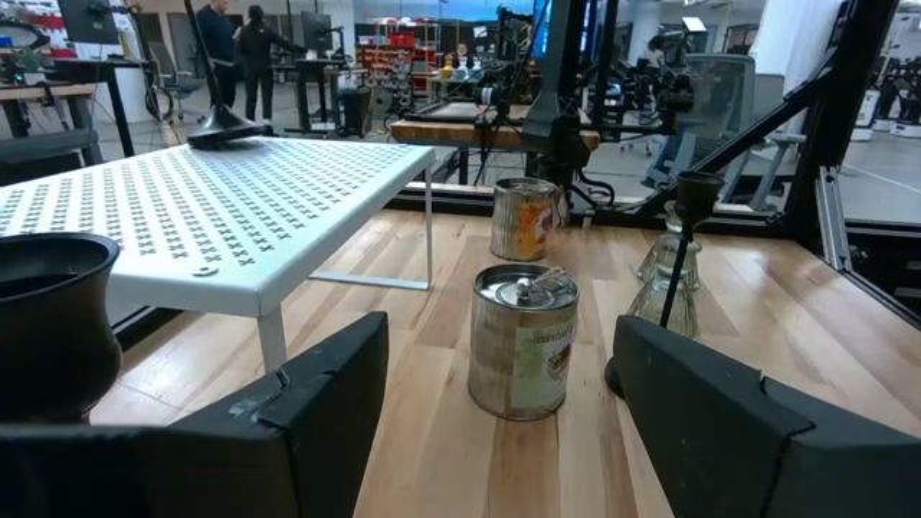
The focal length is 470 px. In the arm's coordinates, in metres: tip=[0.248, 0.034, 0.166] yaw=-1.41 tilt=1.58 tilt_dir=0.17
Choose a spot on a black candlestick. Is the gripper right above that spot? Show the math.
Black candlestick: pixel (697, 200)
Going straight down, the gripper lands: below the picture
Gap right in the picture ≈ 0.145 m
Gap up in the picture ≈ 0.211 m
Picture right, in the arm's axes = (cos(yaw), sin(yaw)) = (cos(-1.41), sin(-1.41)) = (0.160, -0.987)
Picture up, in the arm's axes = (-sin(yaw), cos(yaw)) = (0.987, 0.160)
Move = gap right × picture right + gap up × picture up = 0.145 × (0.160, -0.987) + 0.211 × (0.987, 0.160) = (0.231, -0.109) m
New position = tip + move = (0.248, 0.034) + (0.231, -0.109) = (0.479, -0.075) m
Distance to move = √(0.231² + (-0.109)²) = 0.255 m
Lined up (within 0.02 m)? 0.255 ≥ 0.02, so no
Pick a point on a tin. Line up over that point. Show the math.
Tin: pixel (525, 338)
Going straight down, the gripper lands: below the picture
Gap right in the picture ≈ 0.032 m
Gap up in the picture ≈ 0.174 m
Picture right, in the arm's axes = (cos(yaw), sin(yaw)) = (cos(-1.41), sin(-1.41)) = (0.160, -0.987)
Picture up, in the arm's axes = (-sin(yaw), cos(yaw)) = (0.987, 0.160)
Move = gap right × picture right + gap up × picture up = 0.032 × (0.160, -0.987) + 0.174 × (0.987, 0.160) = (0.177, -0.004) m
New position = tip + move = (0.248, 0.034) + (0.177, -0.004) = (0.425, 0.030) m
Distance to move = √(0.177² + (-0.004)²) = 0.177 m
Lined up already (within 0.02 m)? 0.177 ≥ 0.02, so no
